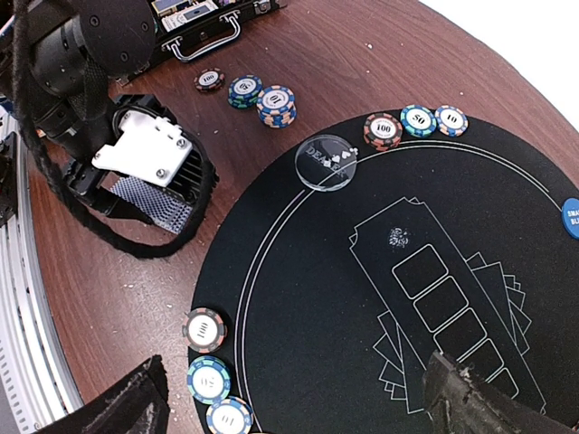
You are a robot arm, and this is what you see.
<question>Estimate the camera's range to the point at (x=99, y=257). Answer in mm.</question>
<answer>291</answer>
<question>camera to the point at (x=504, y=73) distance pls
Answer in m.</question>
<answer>0.336</answer>
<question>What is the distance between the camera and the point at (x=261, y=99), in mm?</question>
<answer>315</answer>
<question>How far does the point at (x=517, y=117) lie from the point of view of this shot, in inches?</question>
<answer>12.1</answer>
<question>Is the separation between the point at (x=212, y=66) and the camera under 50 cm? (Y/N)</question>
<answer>Y</answer>
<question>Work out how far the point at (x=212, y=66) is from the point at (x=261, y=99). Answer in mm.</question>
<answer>129</answer>
